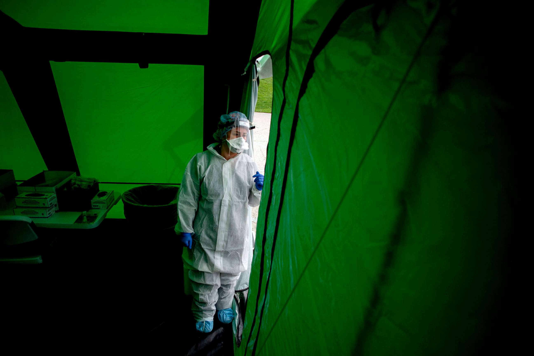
Q: To pick up the healthcare worker in ppe, how wide is it across? Give it in feet.
A: 1.7
Q: To pick up the clear face shield, how wide is it across? Give it in feet.
A: 0.8
Q: what length is the healthcare worker in ppe
Give it in feet.
A: 5.4
Q: Say the depth of the clear face shield. Give it in feet.
A: 6.4
